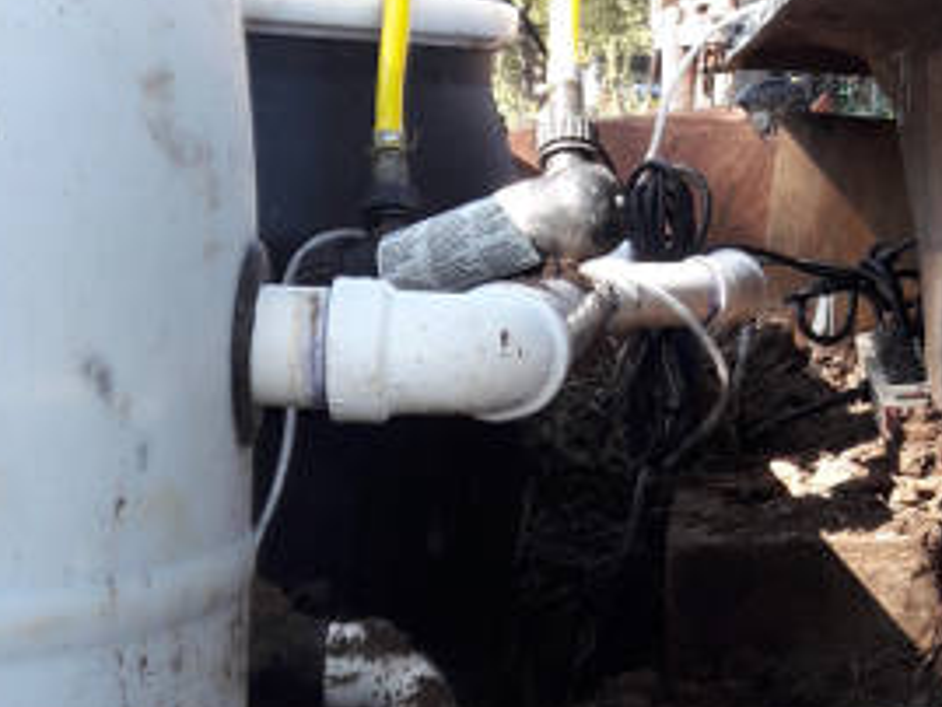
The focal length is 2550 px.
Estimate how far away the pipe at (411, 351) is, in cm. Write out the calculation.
Opposite edges: (248, 351), (575, 351)
True span ≈ 13.5 cm
Span in pixels = 575 − 248 = 327 px
Depth = focal length × true span ÷ span in pixels = 2550 × 13.5 ÷ 327 = 105.3 cm
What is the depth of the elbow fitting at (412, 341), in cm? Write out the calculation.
Opposite edges: (248, 349), (574, 349)
True span ≈ 13.5 cm
Span in pixels = 574 − 248 = 326 px
Depth = focal length × true span ÷ span in pixels = 2550 × 13.5 ÷ 326 = 105.6 cm
